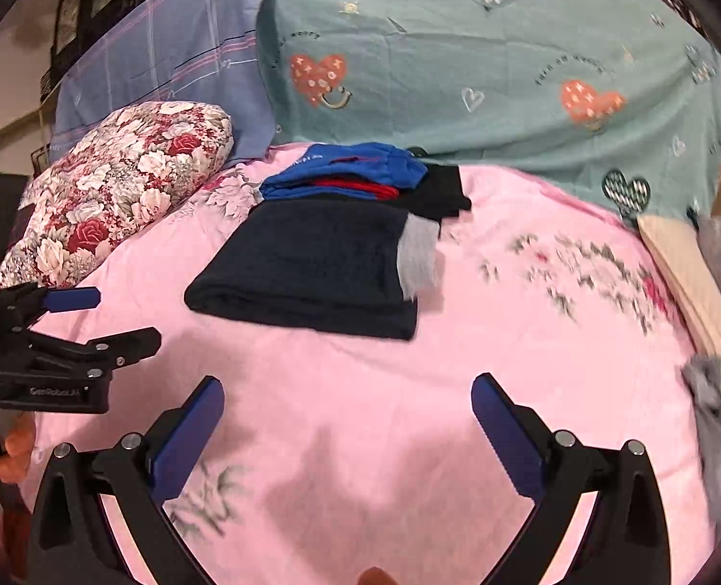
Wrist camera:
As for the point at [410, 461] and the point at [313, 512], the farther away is the point at [410, 461].
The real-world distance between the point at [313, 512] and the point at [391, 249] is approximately 225 millimeters.
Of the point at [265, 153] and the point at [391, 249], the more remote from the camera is the point at [265, 153].
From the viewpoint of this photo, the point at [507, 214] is 431 millimeters away.
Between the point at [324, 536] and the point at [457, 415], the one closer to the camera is the point at [324, 536].
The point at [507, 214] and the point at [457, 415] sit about 360 millimeters from each other.
